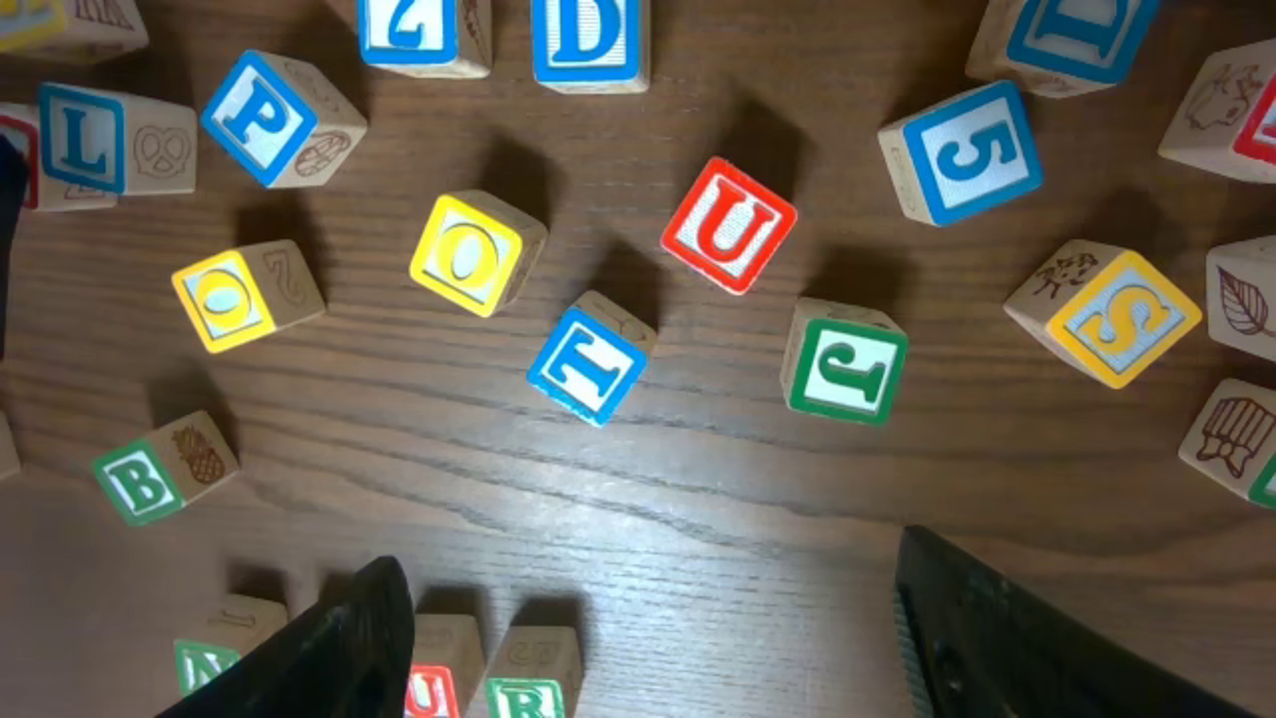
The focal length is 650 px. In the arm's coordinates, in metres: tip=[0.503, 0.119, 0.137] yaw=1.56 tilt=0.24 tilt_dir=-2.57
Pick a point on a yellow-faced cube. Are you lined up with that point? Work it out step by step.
Yellow-faced cube: pixel (1101, 308)
Where the gripper would land: (686, 364)
Offset right in the image ≈ 0.117 m
Offset up in the image ≈ 0.028 m
Image right, in the arm's axes = (cos(yaw), sin(yaw)) = (cos(1.56), sin(1.56)) = (0.011, 1.000)
Image up, in the arm's axes = (-sin(yaw), cos(yaw)) = (-1.000, 0.011)
Move = offset right × image right + offset up × image up = 0.117 × (0.011, 1.000) + 0.028 × (-1.000, 0.011) = (-0.027, 0.117) m
Goal = tip + move = (0.503, 0.119) + (-0.027, 0.117) = (0.476, 0.236) m
Length of the move = √((-0.027)² + 0.117²) = 0.120 m
Lined up (within 0.02 m)? 0.120 ≥ 0.02, so no
